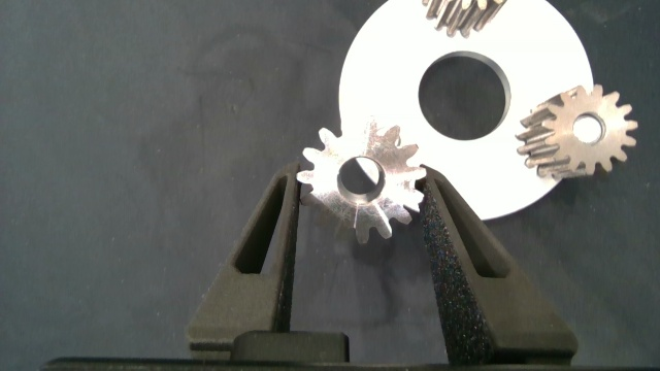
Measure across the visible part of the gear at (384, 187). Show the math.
Physical size ≈ 3.7 cm
Edge pixels: (325, 147), (418, 211)
Size in the image = √((418 - 325)² + (211 - 147)²) = 113 px
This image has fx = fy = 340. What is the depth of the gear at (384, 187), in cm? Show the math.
Distance from the camera = focal length · physical size / size in the image = 340 · 3.7 / 113 = 11.1 cm
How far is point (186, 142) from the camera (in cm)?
20.1
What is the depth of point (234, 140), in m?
0.200
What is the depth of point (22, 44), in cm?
21.0
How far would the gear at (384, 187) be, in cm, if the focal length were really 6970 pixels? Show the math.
Distance from the camera = focal length · physical size / size in the image = 6970 · 3.7 / 113 = 228.2 cm
